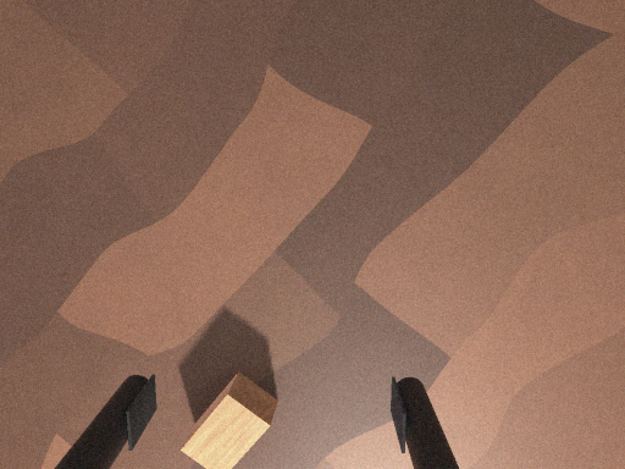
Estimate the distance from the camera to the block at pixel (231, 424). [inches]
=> 9.1 in
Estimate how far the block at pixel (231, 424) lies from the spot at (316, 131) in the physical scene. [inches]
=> 5.5 in
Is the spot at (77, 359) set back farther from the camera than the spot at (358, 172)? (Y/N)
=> Y
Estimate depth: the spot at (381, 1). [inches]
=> 7.7 in
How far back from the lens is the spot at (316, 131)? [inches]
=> 8.3 in
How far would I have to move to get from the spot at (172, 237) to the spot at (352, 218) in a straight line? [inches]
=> 3.3 in
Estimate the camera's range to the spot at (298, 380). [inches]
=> 9.6 in
